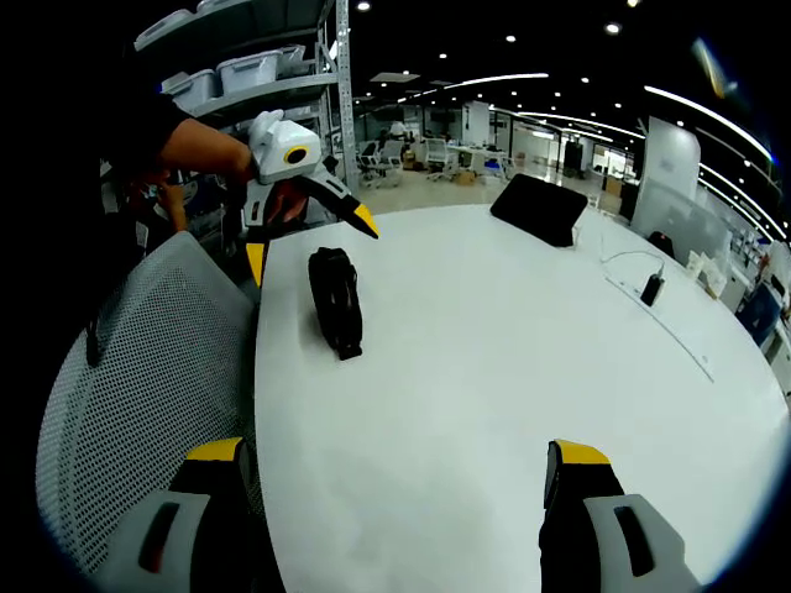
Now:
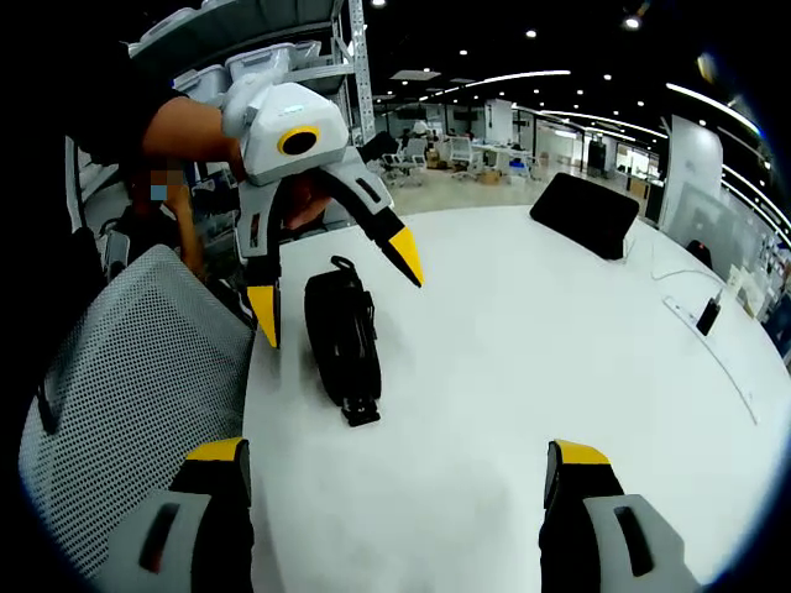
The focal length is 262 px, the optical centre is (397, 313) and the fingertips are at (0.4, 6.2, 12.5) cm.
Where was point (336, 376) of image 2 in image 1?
[331, 320]
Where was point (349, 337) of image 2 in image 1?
[341, 290]
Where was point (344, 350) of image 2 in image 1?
[338, 298]
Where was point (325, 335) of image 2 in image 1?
[323, 286]
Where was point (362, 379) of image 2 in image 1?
[350, 322]
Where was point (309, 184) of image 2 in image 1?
[293, 187]
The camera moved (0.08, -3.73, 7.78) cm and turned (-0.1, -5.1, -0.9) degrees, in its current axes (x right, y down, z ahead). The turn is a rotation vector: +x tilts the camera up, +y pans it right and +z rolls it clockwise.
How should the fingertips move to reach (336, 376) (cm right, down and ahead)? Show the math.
Match in image 1: (331, 320)
Lens distortion: small
With the camera's turn undone = (331, 320) rotated by (0.1, 5.1, 0.9) degrees = (355, 319)
Shift in y = 319 − 376 = -57 px
Pixels from centre = 319 − 313 = 6 px
Depth = (focal length × move down − pixels from centre × move ahead) ÷ shift = (262 × (-3.73) − 6 × 7.78) ÷ (-57) = (-977.26 − 46.68) ÷ (-57) = -1023.94 ÷ (-57) = 18.0 cm
Right of the camera ≈ -4.3 cm
Down from the camera ≈ 4.4 cm
Offset = (right, down, depth) − fingertips = (-4.3, 4.4, 18.0) − (0.4, 6.2, 12.5) = (-4.7, -1.8, 5.5) cm
Would closing now pinch that exact spot? no
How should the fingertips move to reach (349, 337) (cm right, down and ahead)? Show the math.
Match in image 1: (341, 290)
Lens distortion: small
With the camera's turn undone = (341, 290) rotated by (0.1, 5.1, 0.9) degrees = (365, 289)
Shift in y = 289 − 337 = -48 px
Pixels from centre = 289 − 313 = -24 px
Depth = (focal length × move down − pixels from centre × move ahead) ÷ shift = (262 × (-3.73) − (-24) × 7.78) ÷ (-48) = (-977.26 − (-186.72)) ÷ (-48) = -790.54 ÷ (-48) = 16.5 cm
Right of the camera = (x − centre x) × depth ÷ focal length = (349 − 397) × 16.5 ÷ 262 = -3.0 cm
Down from the camera = (y − centre y) × depth ÷ focal length = (337 − 313) × 16.5 ÷ 262 = 1.5 cm
Offset = (right, down, depth) − fingertips = (-3.0, 1.5, 16.5) − (0.4, 6.2, 12.5) = (-3.4, -4.7, 4.0) cm
Would closing now pinch that exact spot? no
